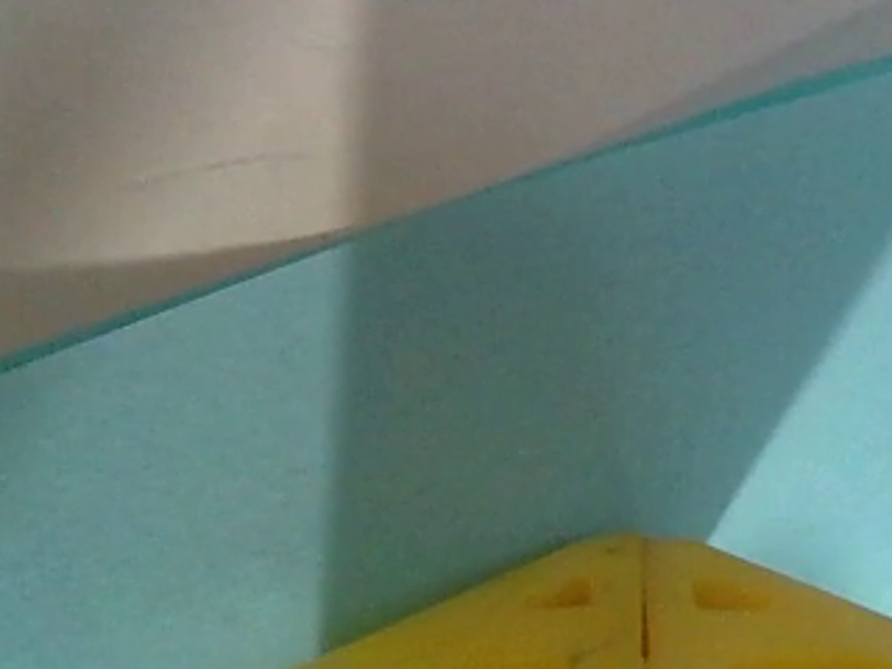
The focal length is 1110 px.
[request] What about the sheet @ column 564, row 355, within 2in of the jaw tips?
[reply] Yep.
